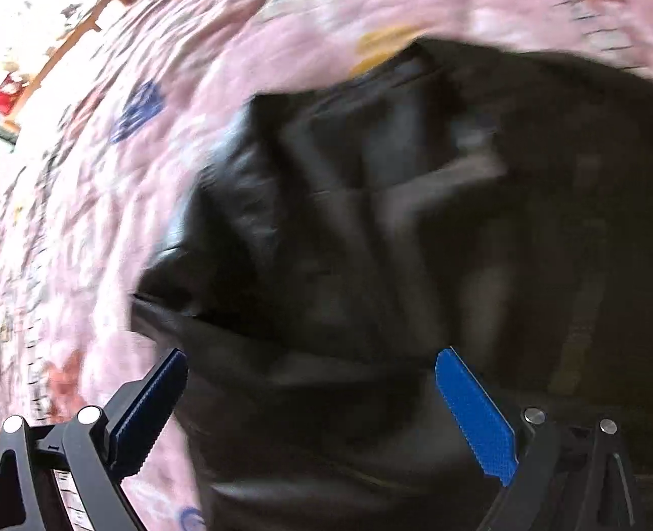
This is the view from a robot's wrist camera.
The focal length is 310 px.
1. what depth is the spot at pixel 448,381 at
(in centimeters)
10.5
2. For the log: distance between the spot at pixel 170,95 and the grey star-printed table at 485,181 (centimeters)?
Not found.
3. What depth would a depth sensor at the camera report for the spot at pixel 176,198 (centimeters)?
31.4
